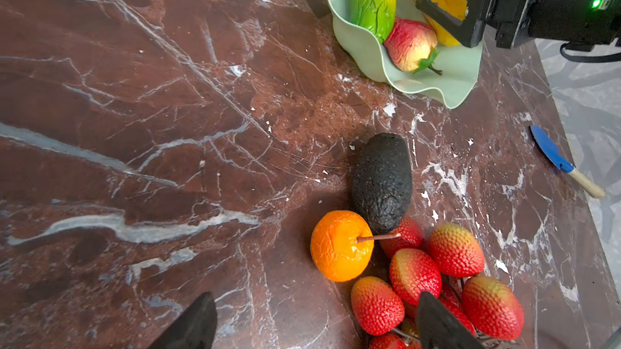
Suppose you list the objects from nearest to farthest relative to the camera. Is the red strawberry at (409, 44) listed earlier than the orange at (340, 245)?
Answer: No.
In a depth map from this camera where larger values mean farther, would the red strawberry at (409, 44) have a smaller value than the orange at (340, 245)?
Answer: No.
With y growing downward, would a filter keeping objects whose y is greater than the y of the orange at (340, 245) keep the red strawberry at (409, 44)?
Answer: No.
